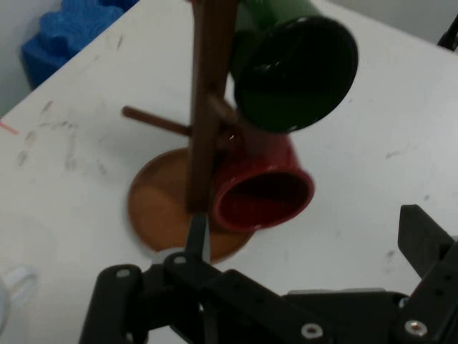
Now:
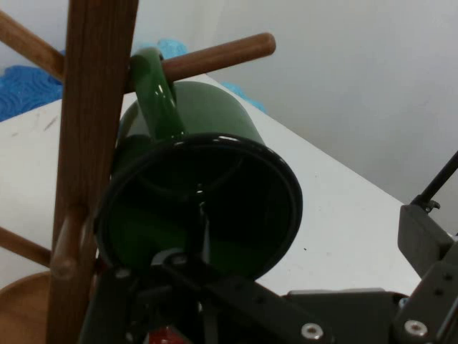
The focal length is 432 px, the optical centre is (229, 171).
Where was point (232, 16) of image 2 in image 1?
out of view
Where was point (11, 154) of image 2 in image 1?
[101, 75]
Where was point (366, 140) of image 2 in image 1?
out of view
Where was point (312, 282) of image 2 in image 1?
[357, 129]
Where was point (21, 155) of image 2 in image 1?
[108, 74]
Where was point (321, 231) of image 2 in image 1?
[359, 89]
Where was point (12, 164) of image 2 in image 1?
[105, 82]
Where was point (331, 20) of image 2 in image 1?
out of view
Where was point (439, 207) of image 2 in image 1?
out of view
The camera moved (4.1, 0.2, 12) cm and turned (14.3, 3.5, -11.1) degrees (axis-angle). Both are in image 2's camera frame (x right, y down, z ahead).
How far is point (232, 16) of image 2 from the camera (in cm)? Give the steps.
Match in image 1: out of view, so can't triangulate
Depth ≈ 104.5 cm
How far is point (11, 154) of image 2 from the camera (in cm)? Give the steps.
Match in image 1: (101, 75)
Lens distortion: small
Corrected for the turn = (101, 75) rotated by (-14.3, -3.5, 11.1) degrees = (87, 158)
Disparity in x = 87 - 11 = 76 px
Pixels from centre = 87 - 229 = -142 px
Depth = (focal length * move right - pixels from centre * move ahead) / disparity = (432 * 4.1 - (-142) * 12) / 76 = (1771.2 - (-1704)) / 76 = 3475.2 / 76 = 45.7 cm
